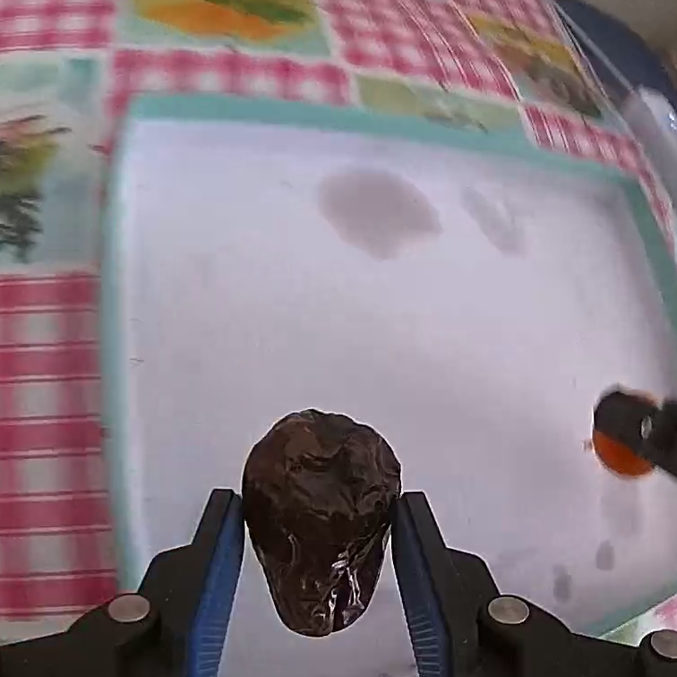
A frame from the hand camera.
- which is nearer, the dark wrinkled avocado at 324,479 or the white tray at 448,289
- The dark wrinkled avocado
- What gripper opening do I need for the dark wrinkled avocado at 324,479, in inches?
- Approximately 1.2 inches
